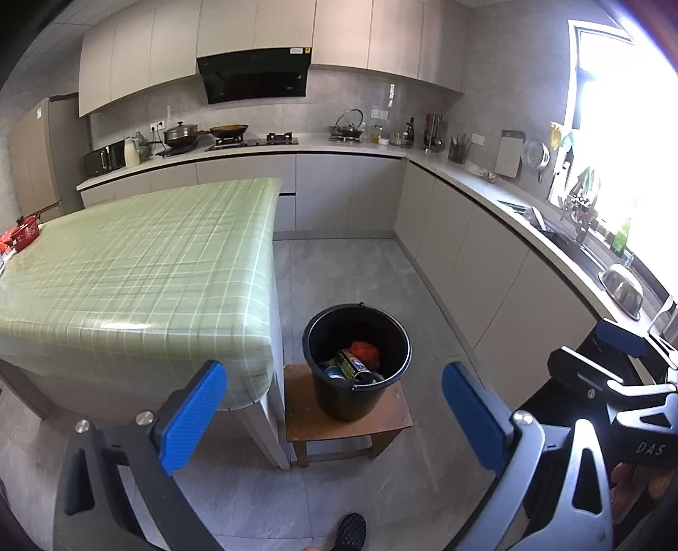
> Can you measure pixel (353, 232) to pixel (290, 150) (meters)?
about 0.88 meters
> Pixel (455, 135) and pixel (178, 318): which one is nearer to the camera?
pixel (178, 318)
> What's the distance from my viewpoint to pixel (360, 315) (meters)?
about 0.65 meters
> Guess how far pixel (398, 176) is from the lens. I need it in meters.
about 1.89 meters
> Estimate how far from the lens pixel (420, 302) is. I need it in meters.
about 1.66 meters
